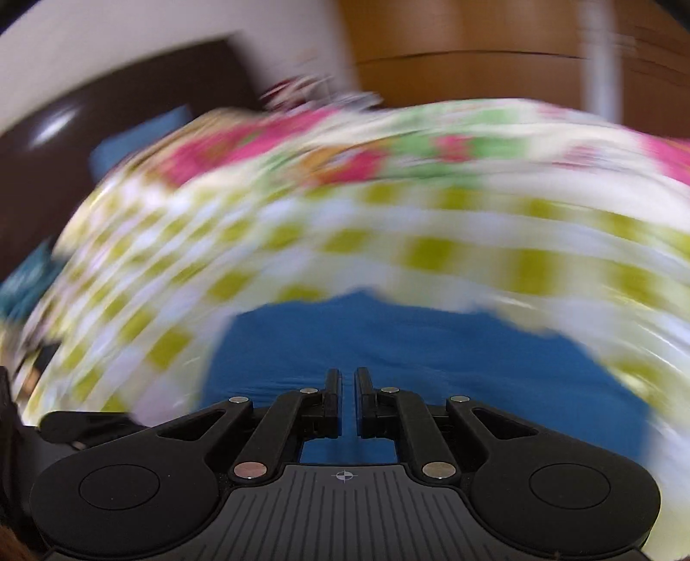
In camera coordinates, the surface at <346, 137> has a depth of 77 cm.
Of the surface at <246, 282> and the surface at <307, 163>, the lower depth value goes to the surface at <246, 282>.
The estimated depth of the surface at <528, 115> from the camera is 66 cm.
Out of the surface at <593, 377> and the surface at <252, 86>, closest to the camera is the surface at <593, 377>.
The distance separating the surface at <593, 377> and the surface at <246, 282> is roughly 38 cm.
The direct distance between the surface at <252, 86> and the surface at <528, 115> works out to 123 cm.
